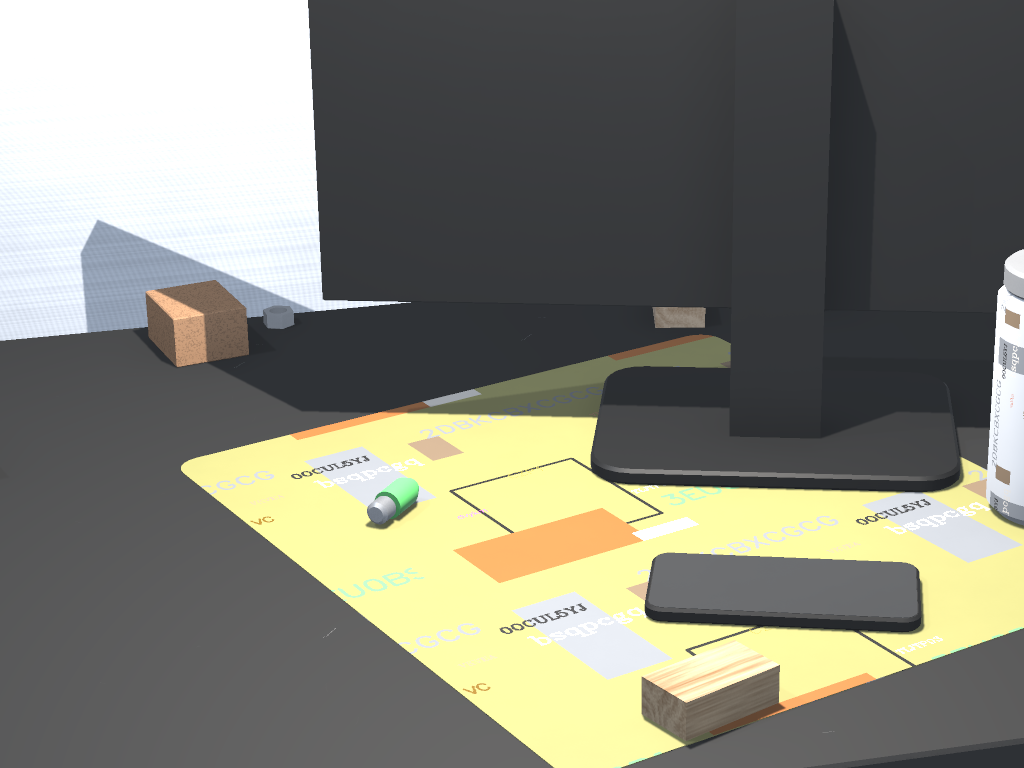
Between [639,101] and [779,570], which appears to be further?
[639,101]

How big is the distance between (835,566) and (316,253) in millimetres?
600

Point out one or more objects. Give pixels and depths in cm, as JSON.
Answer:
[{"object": "nut", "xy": [278, 317], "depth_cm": 172.0}, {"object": "box", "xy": [197, 323], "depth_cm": 165.3}]

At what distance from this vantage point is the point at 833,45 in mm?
1437

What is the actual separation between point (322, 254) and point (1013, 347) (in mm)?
426

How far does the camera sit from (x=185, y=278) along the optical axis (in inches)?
70.73

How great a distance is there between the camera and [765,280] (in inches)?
57.75

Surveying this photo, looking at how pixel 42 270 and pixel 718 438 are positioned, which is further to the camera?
pixel 42 270

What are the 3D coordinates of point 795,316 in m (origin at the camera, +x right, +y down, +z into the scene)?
(0.169, -0.040, 1.473)

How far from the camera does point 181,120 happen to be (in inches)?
69.03

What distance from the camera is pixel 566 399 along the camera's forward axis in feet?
5.225

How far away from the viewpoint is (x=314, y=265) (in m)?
1.815

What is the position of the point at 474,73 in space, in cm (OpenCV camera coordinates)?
(-2.2, -18.4, 146.6)

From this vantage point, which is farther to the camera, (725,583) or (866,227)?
(866,227)

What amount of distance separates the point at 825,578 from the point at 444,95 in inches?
14.75

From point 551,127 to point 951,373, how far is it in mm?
338

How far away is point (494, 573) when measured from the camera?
1361 mm

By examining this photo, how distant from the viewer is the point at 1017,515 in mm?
1399
